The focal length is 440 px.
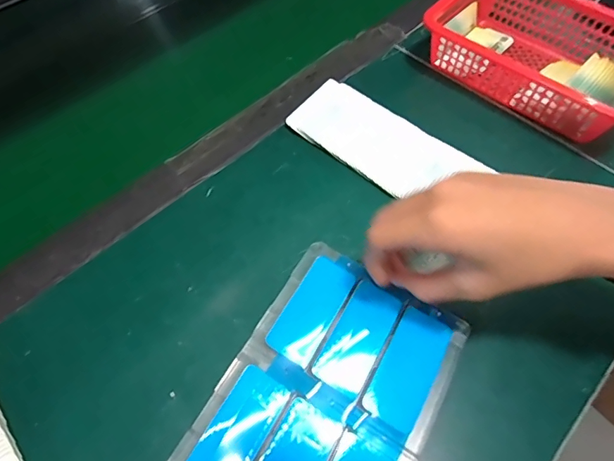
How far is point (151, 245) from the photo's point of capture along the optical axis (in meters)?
0.384

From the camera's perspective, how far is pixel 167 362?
0.340 meters

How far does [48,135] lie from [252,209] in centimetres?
38.3

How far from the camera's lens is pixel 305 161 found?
43.2cm

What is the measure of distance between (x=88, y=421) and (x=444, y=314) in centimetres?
26.9

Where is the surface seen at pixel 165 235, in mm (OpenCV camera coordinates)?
(-128, 4, 390)

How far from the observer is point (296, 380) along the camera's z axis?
319 mm

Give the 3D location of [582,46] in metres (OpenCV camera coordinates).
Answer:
(0.311, -0.209, 0.501)

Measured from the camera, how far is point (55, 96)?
1.963 ft

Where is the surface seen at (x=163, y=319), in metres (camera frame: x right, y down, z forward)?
(-0.117, 0.071, 0.354)

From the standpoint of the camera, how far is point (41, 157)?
1.904ft

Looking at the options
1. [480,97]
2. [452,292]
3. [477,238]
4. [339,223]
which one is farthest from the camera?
[480,97]

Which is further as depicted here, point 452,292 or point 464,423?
point 464,423

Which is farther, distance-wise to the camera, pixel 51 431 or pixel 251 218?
pixel 251 218

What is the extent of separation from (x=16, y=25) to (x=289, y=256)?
1.686 ft

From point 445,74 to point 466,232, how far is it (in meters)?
0.310

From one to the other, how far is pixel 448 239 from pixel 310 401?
14.7 cm

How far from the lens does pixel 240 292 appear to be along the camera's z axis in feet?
1.203

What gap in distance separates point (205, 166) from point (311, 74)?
17.3 centimetres

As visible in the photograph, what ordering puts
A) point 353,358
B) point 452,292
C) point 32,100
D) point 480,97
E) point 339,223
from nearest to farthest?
point 452,292, point 353,358, point 339,223, point 480,97, point 32,100

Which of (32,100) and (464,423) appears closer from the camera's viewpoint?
(464,423)

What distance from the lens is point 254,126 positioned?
1.484 ft

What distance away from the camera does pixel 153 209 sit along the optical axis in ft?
1.328
